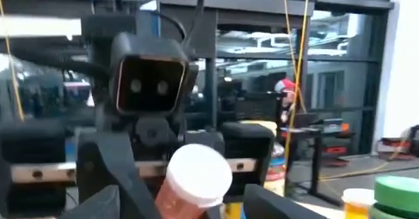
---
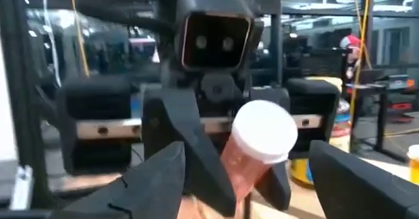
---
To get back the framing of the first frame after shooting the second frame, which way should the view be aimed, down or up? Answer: up
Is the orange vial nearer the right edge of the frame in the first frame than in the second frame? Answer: no
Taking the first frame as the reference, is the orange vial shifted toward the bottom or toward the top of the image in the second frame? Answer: toward the top
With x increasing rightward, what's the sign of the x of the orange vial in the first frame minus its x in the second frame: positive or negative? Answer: negative
